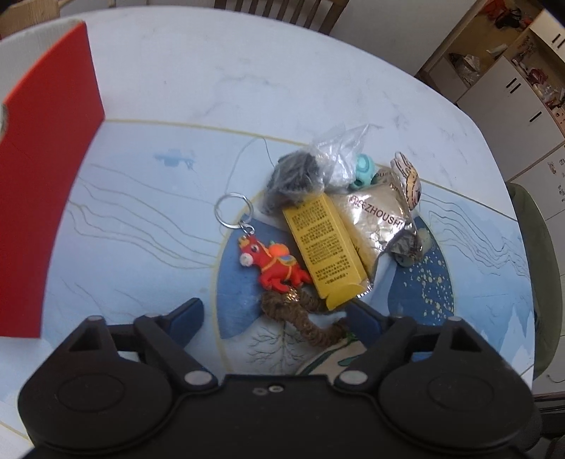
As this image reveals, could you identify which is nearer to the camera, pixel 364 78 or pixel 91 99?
pixel 91 99

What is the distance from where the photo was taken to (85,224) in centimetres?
15.9

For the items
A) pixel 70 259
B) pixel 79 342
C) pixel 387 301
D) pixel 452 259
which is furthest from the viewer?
pixel 452 259

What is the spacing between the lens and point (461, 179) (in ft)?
1.061

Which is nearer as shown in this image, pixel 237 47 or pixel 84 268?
pixel 84 268

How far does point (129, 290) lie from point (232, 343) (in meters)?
0.079

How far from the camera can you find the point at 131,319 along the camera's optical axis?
0.150 metres

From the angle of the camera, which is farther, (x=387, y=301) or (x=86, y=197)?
(x=387, y=301)

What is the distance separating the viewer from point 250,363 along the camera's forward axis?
164 millimetres

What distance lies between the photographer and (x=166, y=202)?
0.184 metres

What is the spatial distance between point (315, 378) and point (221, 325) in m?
0.119

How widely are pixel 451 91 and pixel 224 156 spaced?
9.209ft

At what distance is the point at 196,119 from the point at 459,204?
0.342m

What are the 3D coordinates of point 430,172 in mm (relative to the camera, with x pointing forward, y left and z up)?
(298, -202, 91)

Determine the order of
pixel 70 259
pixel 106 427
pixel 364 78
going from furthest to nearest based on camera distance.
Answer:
pixel 364 78 > pixel 70 259 > pixel 106 427

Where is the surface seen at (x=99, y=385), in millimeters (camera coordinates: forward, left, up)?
(46, 43, -35)

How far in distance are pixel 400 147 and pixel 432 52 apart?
3.620 feet

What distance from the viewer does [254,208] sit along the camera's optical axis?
0.670 feet

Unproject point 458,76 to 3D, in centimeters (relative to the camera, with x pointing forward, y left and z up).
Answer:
(173.7, -176.9, 161.2)

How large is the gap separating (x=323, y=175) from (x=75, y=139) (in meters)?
0.201

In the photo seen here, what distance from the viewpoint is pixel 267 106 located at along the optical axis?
0.249m

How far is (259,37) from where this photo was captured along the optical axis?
300mm

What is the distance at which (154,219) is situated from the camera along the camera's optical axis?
0.582ft
